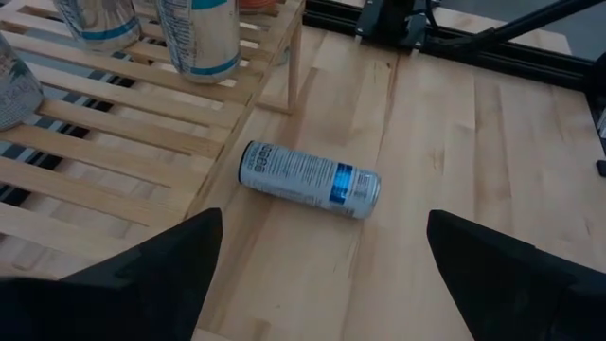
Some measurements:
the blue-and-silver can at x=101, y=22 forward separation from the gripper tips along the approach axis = 159 millimetres
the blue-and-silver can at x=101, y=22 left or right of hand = left
